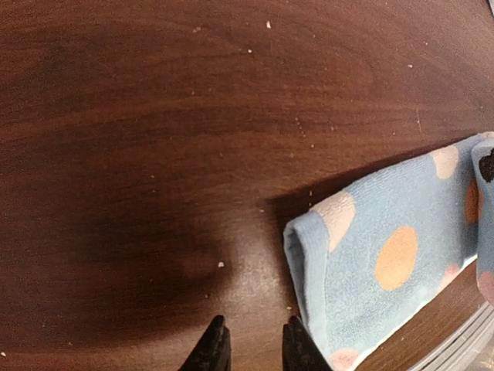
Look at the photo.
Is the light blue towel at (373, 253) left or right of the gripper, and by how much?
72 mm to the right.
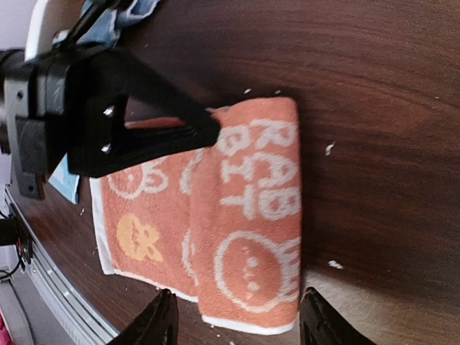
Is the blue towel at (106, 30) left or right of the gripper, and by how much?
143 mm to the left.
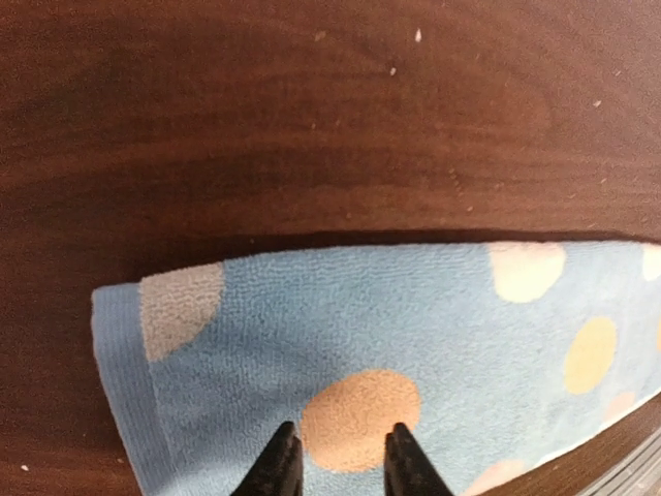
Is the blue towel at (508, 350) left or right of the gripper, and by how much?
72 mm to the right.
